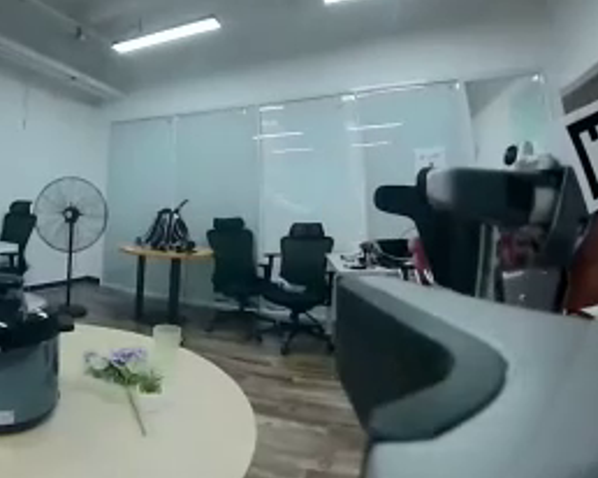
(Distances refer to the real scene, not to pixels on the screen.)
Query: Estimate the distance that separates point 98,270 and point 202,270. Tell me briefly.
Result: approx 176 cm
Query: Which would the camera see as farther away: point 119,439 or point 202,270? Tell me briefly.
Result: Point 202,270.
Query: Which of these two is further from the camera: point 117,312, point 98,270? Answer in a sentence.
Result: Point 98,270 is the farther one.
Query: Estimate how far point 251,344 lies from point 8,235 in the physical scene. Tell me briefly.
Result: Somewhere around 280 cm.
Query: How far off is point 251,344 from whoever took this picture? Tell me briefly.
Result: Close to 336 cm.
Query: I'd like to know the distance between point 119,439 and point 112,3. Tell me briefly.
Result: Straight line: 439 cm.
Query: What depth does the camera see point 112,3 at? Answer in a sentence.
Result: I'd estimate 310 cm.
